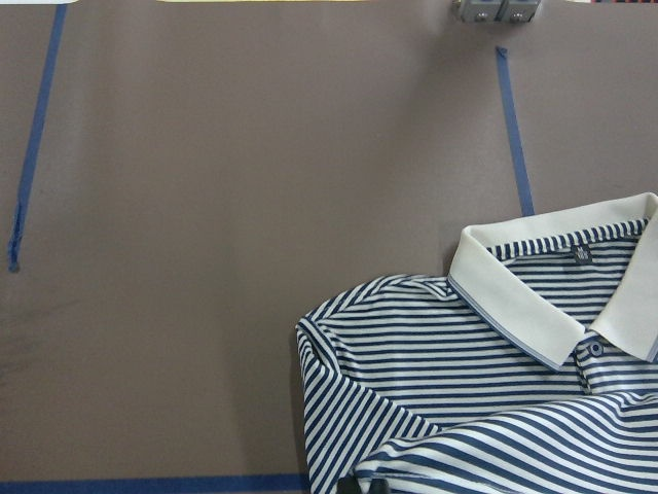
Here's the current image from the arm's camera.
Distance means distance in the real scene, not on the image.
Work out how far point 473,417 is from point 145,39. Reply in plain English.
Taking depth into account, point 473,417 and point 145,39 are 0.413 m apart.
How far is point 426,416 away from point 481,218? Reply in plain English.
The segment joining point 426,416 and point 481,218 has a length of 0.159 m.
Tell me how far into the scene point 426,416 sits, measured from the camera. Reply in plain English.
The depth of point 426,416 is 0.326 m.
